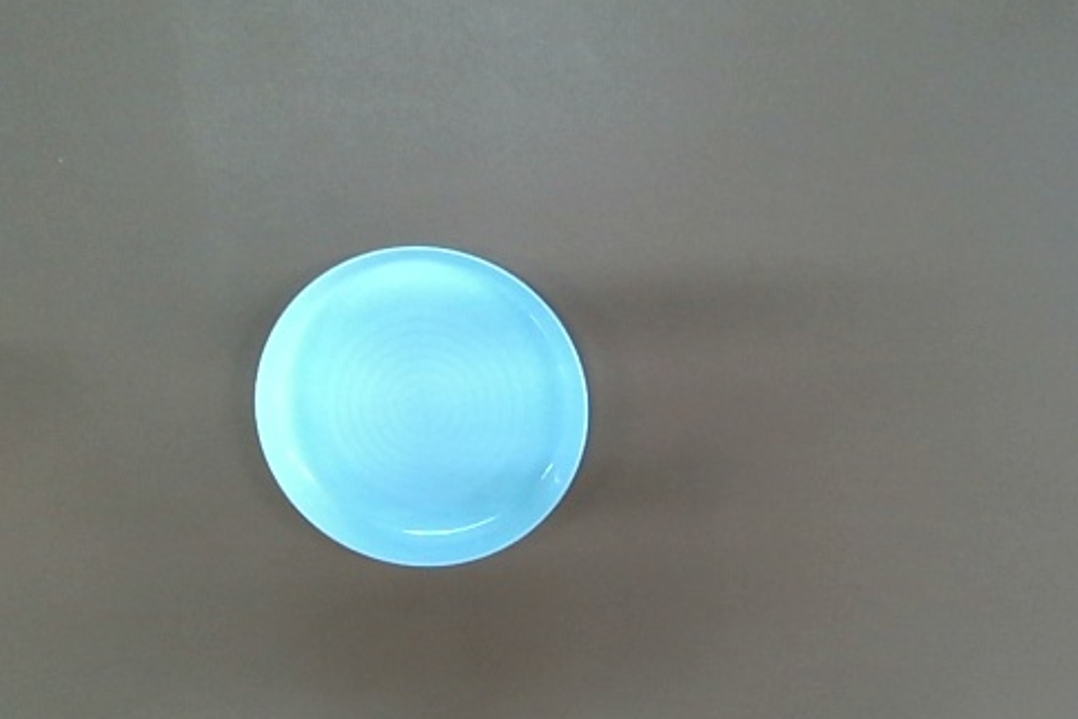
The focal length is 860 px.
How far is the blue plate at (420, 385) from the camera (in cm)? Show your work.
Actual size ≈ 18.3 cm
Edges: (256, 406), (586, 406)
Apparent size = 586 - 256 = 330 px
Depth = focal length × actual size / apparent size = 860 × 18.3 / 330 = 47.7 cm
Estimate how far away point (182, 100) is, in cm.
43.2
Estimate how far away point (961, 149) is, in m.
0.452
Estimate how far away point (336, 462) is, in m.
0.497
